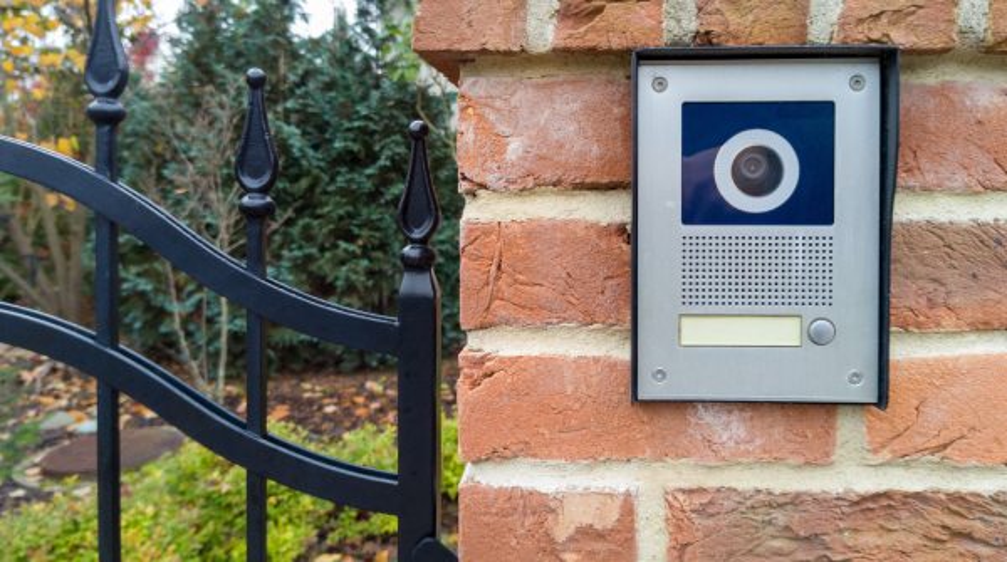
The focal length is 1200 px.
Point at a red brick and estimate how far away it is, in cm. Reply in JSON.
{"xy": [613, 420], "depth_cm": 71.1}
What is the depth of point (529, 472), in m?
0.716
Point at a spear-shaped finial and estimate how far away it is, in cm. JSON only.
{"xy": [257, 151], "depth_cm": 86.7}
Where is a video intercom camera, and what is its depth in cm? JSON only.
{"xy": [761, 222], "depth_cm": 69.5}
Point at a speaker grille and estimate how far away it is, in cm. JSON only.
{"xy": [757, 270], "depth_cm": 69.7}
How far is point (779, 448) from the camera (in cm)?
70.8
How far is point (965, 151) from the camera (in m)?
0.701
